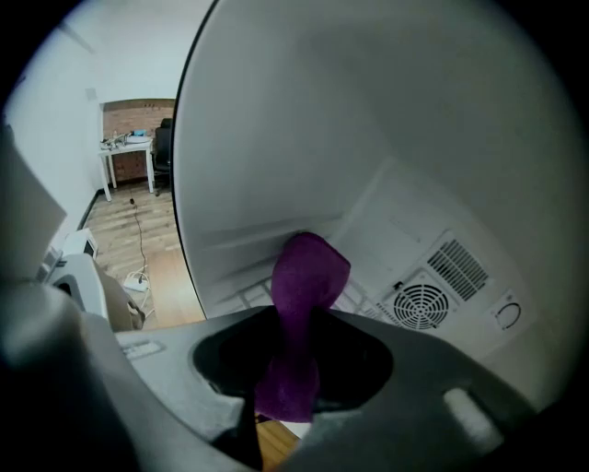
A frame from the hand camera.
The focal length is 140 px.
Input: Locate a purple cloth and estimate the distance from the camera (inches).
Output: (312,273), 4.1 in
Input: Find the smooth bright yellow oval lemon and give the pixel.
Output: I can't tell, because I don't see any smooth bright yellow oval lemon.
